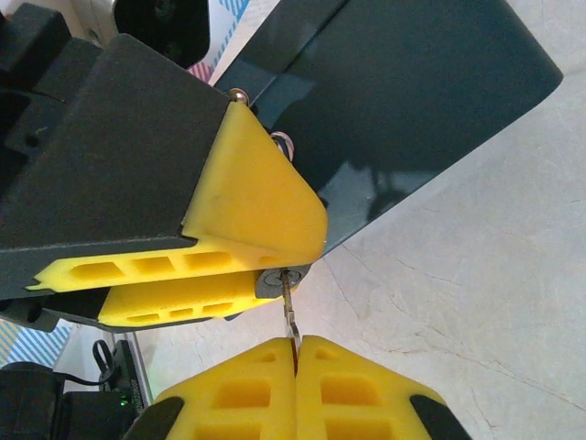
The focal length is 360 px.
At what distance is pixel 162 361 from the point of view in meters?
0.378

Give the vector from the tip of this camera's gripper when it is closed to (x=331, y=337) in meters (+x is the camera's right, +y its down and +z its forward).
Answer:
(0.026, 0.039, 0.136)

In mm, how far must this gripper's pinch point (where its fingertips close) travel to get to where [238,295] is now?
26

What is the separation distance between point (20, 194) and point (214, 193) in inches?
1.34

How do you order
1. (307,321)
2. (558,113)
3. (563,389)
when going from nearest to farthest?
(563,389) → (558,113) → (307,321)

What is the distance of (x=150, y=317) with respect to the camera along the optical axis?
114mm

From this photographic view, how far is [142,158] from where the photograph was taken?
0.071m

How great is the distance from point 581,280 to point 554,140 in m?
0.067

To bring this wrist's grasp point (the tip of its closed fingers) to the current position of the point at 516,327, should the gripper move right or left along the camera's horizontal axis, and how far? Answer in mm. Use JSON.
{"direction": "right", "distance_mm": 99}

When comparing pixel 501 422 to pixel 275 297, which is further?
pixel 501 422

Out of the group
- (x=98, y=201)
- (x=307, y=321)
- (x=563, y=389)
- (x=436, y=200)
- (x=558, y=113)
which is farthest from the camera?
(x=307, y=321)

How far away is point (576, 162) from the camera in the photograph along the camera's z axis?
0.523 ft

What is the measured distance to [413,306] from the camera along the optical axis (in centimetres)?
19.5

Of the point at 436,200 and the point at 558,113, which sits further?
the point at 436,200

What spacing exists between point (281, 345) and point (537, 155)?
16.2cm

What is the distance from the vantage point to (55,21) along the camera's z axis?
3.38 inches

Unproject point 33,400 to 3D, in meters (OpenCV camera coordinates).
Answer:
(-0.225, 0.157, 0.314)

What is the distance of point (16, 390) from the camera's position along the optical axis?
310 mm

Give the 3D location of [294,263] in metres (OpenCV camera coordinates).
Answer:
(0.001, 0.010, 0.090)

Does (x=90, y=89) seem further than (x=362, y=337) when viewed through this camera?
No

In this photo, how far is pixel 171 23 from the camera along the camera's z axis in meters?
0.132

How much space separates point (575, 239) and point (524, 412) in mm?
75

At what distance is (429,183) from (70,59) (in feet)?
0.605

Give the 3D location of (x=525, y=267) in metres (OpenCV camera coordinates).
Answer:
(0.107, 0.021, 0.162)

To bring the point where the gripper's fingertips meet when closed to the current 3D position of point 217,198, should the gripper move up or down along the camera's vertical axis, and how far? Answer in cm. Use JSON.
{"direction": "up", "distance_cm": 4.0}

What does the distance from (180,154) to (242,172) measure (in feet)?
0.043

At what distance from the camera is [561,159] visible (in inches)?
6.46
